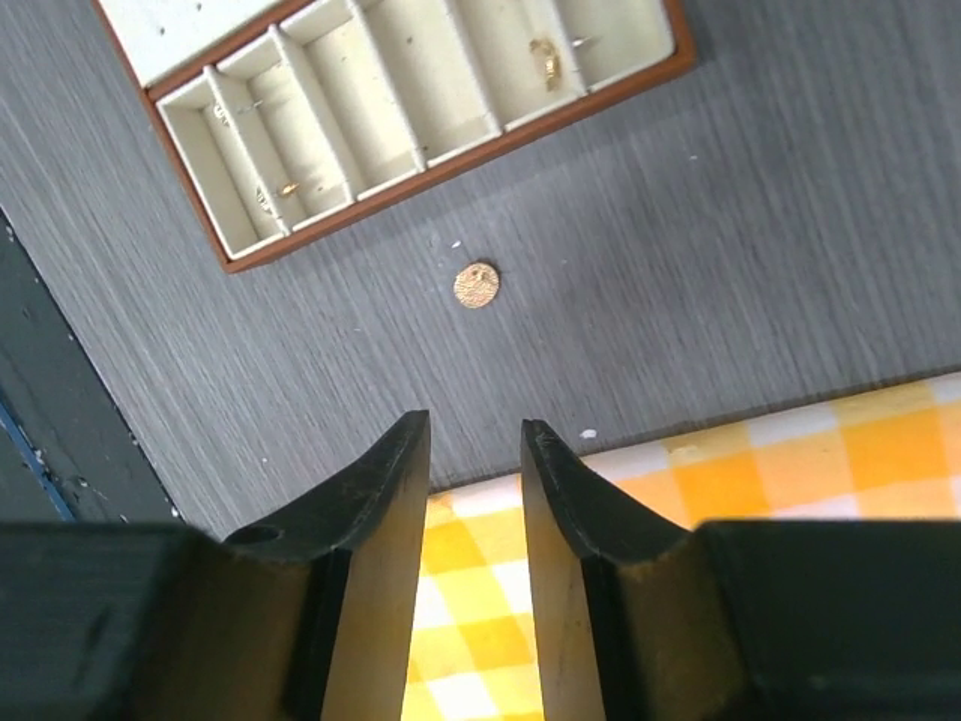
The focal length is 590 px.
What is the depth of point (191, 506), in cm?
26.3
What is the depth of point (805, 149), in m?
0.17
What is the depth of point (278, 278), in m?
0.22
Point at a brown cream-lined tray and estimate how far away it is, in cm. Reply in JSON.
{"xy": [683, 57], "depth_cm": 14.6}
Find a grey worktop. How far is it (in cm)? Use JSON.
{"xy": [721, 256], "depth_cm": 18.0}
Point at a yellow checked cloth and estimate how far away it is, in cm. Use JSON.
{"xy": [751, 496], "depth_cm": 19.5}
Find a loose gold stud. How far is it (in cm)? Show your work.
Location: (476, 284)
Edges: (454, 285), (500, 285)
Apparent span = 500 - 454 = 46 px
Actual span: about 1.6 cm
Distance from the camera = focal length * actual span / apparent span = 590 * 1.6 / 46 = 20.5 cm
